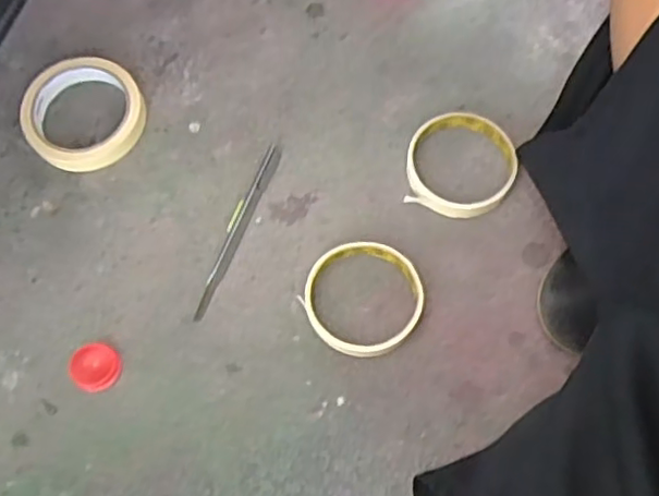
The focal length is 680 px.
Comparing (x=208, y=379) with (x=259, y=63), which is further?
(x=259, y=63)

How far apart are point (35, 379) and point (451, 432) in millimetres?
303

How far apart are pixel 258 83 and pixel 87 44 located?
0.16 meters

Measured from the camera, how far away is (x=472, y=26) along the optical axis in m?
0.59

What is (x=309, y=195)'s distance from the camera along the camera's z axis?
1.767 feet

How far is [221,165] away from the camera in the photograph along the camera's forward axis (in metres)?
0.55

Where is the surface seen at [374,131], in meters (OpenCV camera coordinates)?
(0.037, -0.096, 0.559)

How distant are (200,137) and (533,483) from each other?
0.37m

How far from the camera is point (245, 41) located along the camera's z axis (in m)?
0.59

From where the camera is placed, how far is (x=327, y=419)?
48.2 centimetres

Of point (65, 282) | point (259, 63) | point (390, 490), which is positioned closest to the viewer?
point (390, 490)

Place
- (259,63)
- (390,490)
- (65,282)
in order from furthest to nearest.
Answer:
1. (259,63)
2. (65,282)
3. (390,490)

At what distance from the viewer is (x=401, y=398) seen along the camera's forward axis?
0.48m

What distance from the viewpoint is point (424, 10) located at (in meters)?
0.60

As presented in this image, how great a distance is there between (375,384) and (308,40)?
0.984 feet

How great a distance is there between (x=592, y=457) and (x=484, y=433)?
0.473 feet

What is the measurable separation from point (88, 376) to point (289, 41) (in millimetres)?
318

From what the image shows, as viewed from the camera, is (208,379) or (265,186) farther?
(265,186)

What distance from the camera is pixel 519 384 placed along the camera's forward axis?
0.49m

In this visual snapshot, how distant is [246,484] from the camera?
1.553 ft

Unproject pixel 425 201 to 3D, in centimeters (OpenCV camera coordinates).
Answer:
(7.4, -3.6, 52.1)

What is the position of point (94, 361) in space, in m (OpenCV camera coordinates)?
(-0.170, 0.082, 0.492)

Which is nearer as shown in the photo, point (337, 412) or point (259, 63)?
point (337, 412)
